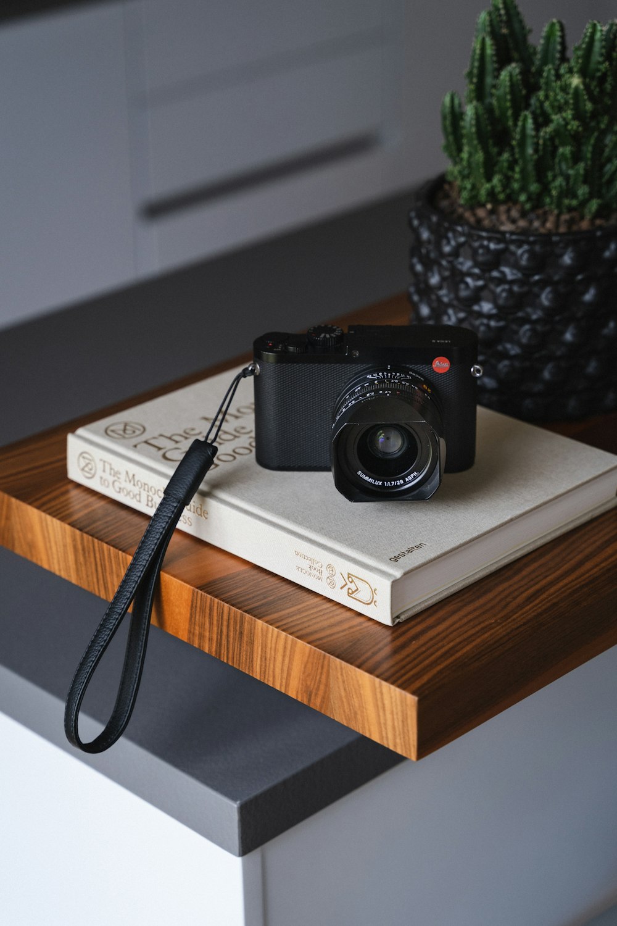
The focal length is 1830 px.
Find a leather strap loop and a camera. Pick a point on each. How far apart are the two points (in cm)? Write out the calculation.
Leather strap loop: at (142, 604), depth: about 105.1 cm
Camera: at (368, 405), depth: about 101.5 cm
Difference across the image: about 17.1 cm
Depth difference = 105.1 - 101.5 = 3.6 cm
Straight-line distance = sqrt(difference across the image^2 + depth difference^2) = sqrt(17.1^2 + 3.6^2) = 17.5 cm
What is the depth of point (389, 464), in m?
1.042
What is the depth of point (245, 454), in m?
1.106
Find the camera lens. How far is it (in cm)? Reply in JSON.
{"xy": [387, 437], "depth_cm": 103.3}
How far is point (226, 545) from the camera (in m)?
1.059
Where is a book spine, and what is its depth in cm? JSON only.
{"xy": [233, 531], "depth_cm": 104.9}
